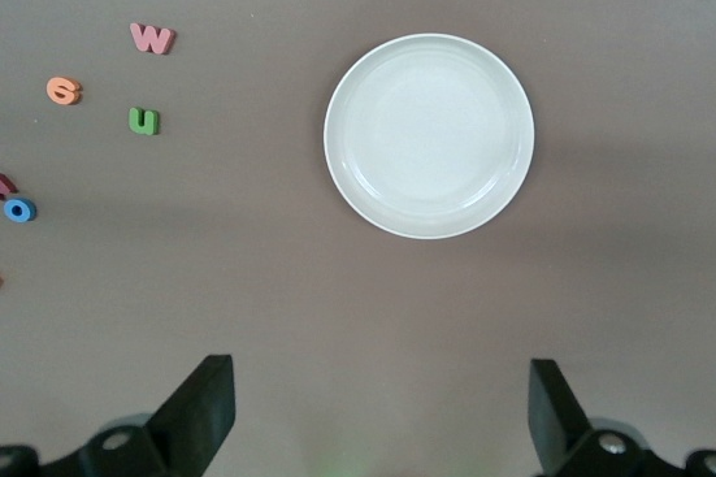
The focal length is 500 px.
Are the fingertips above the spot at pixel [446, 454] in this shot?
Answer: yes
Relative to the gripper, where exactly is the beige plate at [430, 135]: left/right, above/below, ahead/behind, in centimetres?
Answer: right by 3, then up by 7, then forward by 34
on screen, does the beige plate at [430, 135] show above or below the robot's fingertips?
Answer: above
